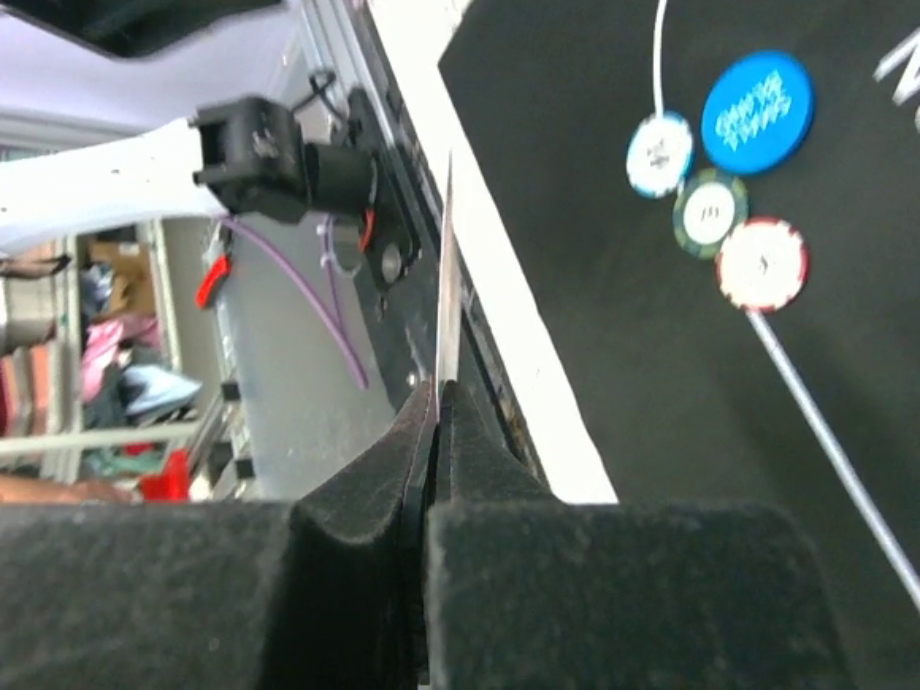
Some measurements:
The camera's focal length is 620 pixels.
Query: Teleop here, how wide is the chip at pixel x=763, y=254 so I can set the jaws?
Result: 4.0cm
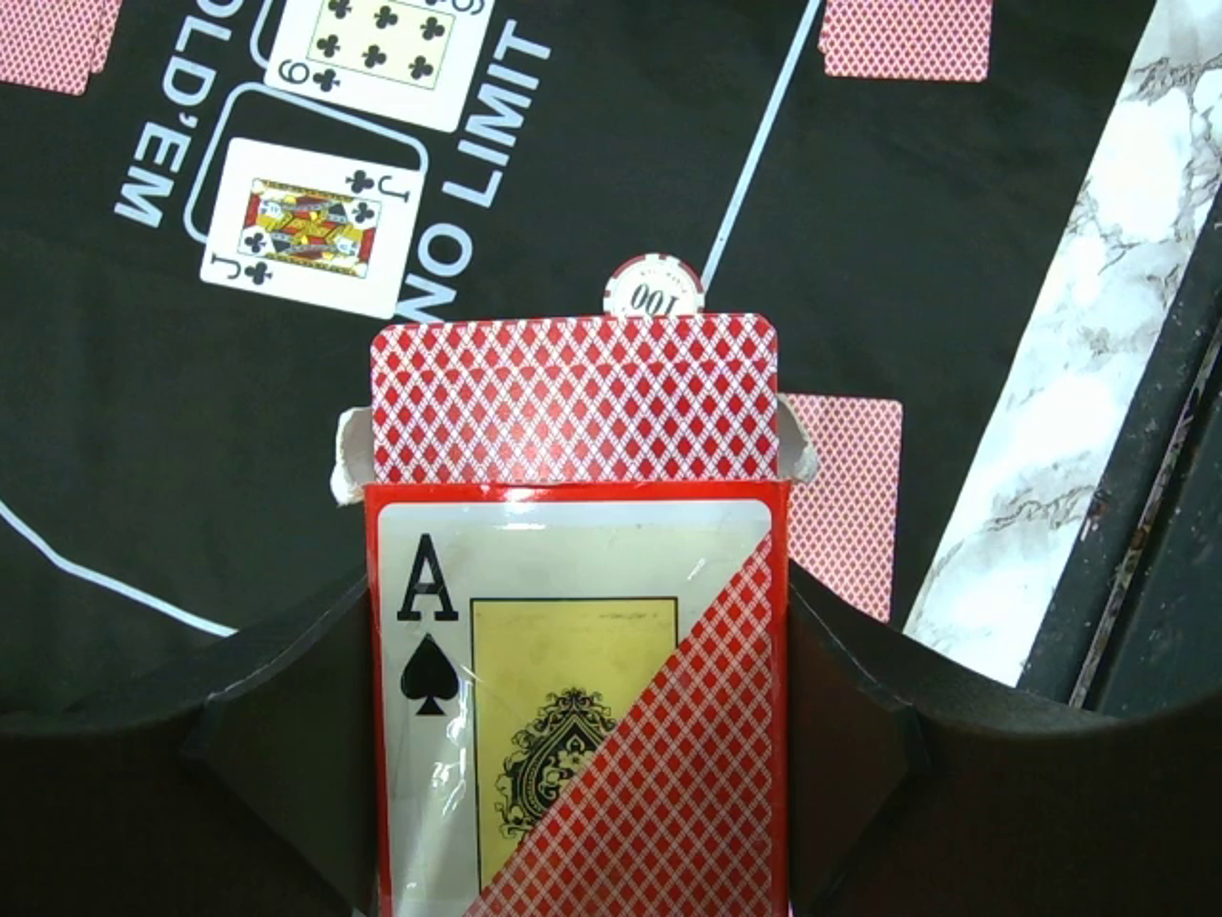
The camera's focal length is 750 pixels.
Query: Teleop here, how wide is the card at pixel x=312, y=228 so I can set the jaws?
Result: 6.3cm
